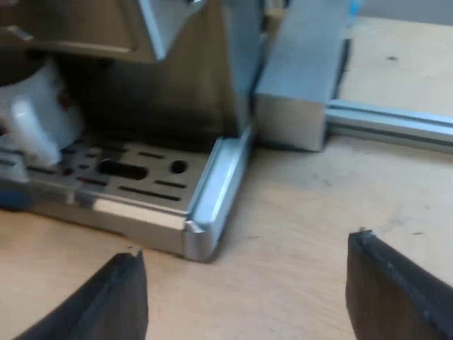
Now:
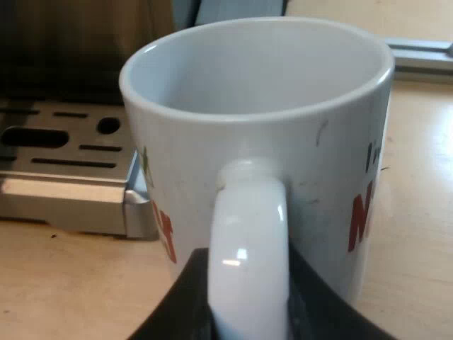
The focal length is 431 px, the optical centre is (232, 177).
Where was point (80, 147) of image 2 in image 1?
[155, 182]
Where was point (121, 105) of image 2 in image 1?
[190, 151]
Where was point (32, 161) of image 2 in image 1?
[119, 188]
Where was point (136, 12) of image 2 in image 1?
[208, 80]
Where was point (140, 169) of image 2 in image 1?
[200, 204]
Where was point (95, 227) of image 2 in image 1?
[160, 245]
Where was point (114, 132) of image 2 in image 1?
[182, 173]
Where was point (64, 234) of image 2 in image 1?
[138, 247]
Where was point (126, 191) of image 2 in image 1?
[186, 221]
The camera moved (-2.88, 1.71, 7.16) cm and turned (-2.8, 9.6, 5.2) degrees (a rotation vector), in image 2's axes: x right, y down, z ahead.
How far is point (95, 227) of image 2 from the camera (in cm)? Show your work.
Same point in image 1: (160, 245)
Lens distortion: small
Corrected for the turn = (160, 245) rotated by (2.8, -9.6, -5.2) degrees = (90, 236)
Shift in y = 236 - 227 = 9 px, too small to triangulate
Depth by eye: about 34.2 cm
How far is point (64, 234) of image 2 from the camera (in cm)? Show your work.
Same point in image 1: (138, 247)
Lens distortion: small
Corrected for the turn = (138, 247) rotated by (2.8, -9.6, -5.2) degrees = (66, 240)
Shift in y = 240 - 234 = 6 px, too small to triangulate
Depth by eye: about 36.3 cm
